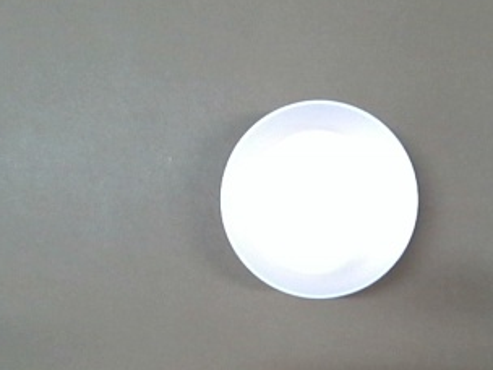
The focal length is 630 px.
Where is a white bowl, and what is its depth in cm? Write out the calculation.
Location: (320, 195)
Endpoints: (221, 199), (417, 199)
Size in pixels = 417 - 221 = 196 px
True size ~ 12.4 cm
Depth = focal length * true size / size in pixels = 630 * 12.4 / 196 = 39.9 cm
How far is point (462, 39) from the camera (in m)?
0.414
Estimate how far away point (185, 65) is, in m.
0.416
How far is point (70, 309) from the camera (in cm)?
42.5
